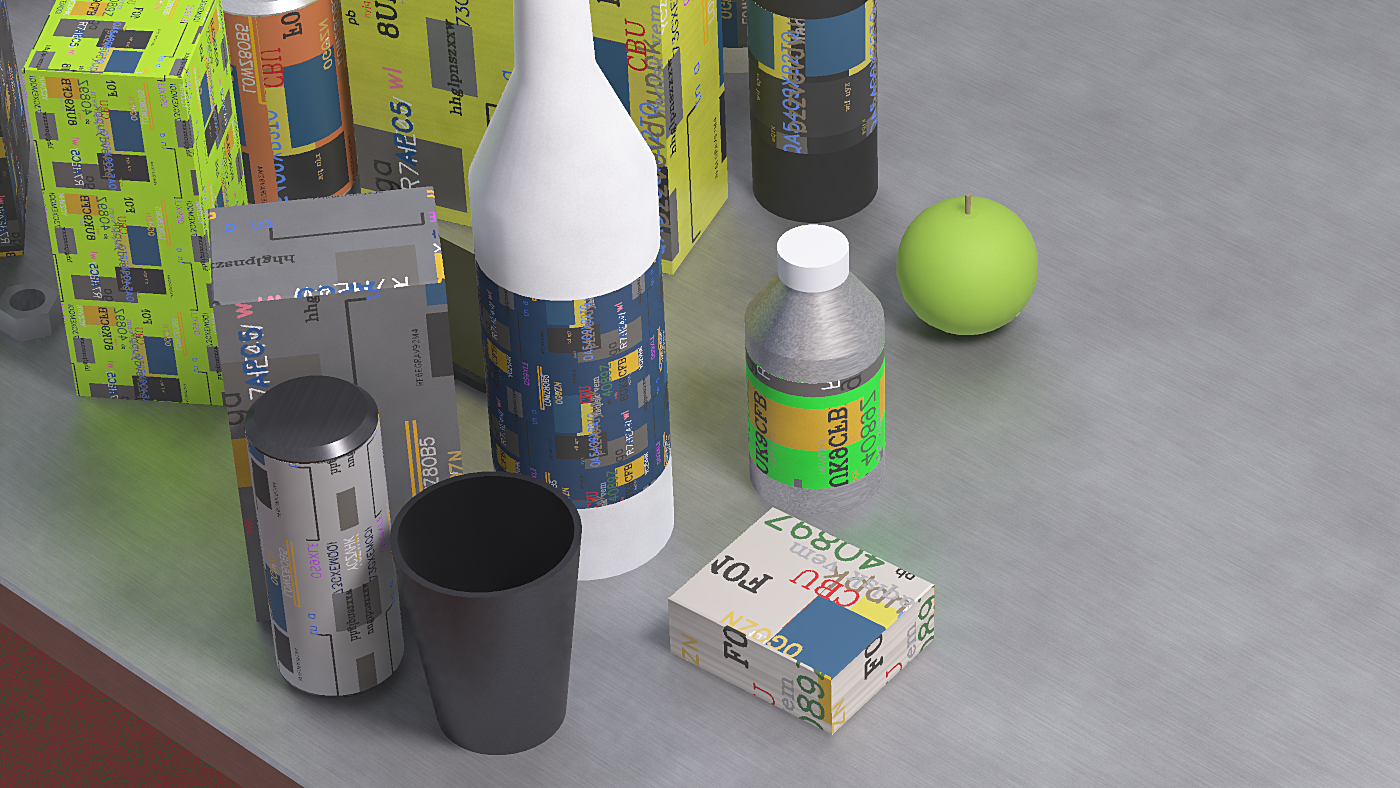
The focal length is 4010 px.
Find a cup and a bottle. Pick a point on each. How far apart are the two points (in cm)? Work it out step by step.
Cup: pixel (496, 636), depth ≈ 156.6 cm
Bottle: pixel (815, 379), depth ≈ 167.9 cm
Difference in the image plane ≈ 16.3 cm
Depth difference = 167.9 - 156.6 = 11.3 cm
Total distance = √(difference in the image plane² + depth difference²) = √(16.3² + 11.3²) = 19.8 cm
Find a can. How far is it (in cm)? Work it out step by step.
Location: (325, 535)
Edges: (261, 545), (390, 527)
Span in pixels = √((390 - 261)² + (545 - 527)²) = 130 px
Actual span ≈ 5.2 cm
Depth = focal length · actual span / span in pixels = 4010 · 5.2 / 130 = 160.4 cm
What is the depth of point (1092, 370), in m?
1.80
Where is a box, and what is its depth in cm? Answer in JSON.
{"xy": [136, 188], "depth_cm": 172.6}
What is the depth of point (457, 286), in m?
1.85
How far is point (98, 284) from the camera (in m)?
1.76
